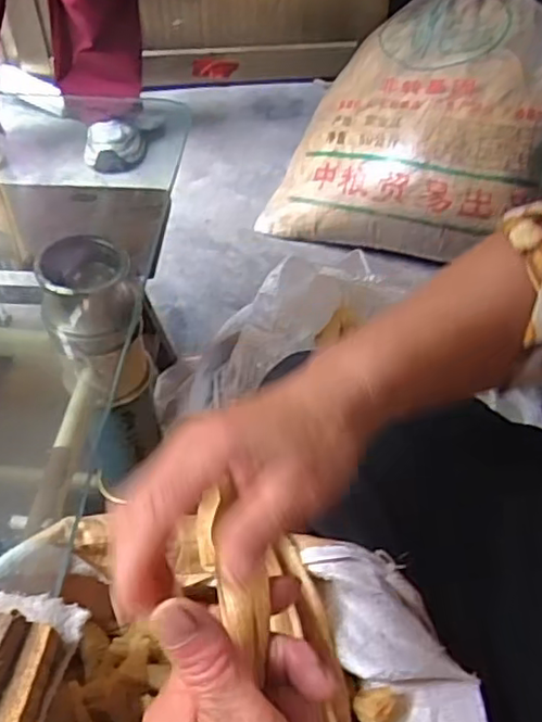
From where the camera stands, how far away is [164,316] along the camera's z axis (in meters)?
1.17

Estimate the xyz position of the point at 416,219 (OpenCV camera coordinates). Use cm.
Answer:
(24.0, -23.2, 116.6)

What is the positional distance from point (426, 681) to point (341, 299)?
1.853 ft

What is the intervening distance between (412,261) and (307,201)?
0.21 meters

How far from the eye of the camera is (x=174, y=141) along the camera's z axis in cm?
151.5

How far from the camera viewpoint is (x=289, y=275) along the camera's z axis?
0.89m

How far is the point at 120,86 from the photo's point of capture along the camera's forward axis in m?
1.47

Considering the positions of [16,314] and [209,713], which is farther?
[16,314]

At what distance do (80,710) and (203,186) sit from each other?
1160 mm

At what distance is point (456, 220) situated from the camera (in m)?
1.15

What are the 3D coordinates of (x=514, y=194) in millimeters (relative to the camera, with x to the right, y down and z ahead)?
(391, -267, 1139)

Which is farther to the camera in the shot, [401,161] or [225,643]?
[401,161]

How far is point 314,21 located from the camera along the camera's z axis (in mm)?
1629

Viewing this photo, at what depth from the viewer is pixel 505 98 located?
1.18 meters

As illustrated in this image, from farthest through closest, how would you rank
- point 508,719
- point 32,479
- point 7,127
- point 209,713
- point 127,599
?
point 7,127
point 32,479
point 508,719
point 127,599
point 209,713

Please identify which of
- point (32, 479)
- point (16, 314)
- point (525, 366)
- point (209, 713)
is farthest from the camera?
point (16, 314)

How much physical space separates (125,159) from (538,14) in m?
0.84

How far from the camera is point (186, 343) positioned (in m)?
1.15

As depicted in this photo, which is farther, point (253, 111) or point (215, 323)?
point (253, 111)

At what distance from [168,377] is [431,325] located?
700 mm

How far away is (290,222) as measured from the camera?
4.186ft

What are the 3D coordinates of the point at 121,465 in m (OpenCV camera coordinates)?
(-0.145, 0.101, 0.681)

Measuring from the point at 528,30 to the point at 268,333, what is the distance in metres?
0.84
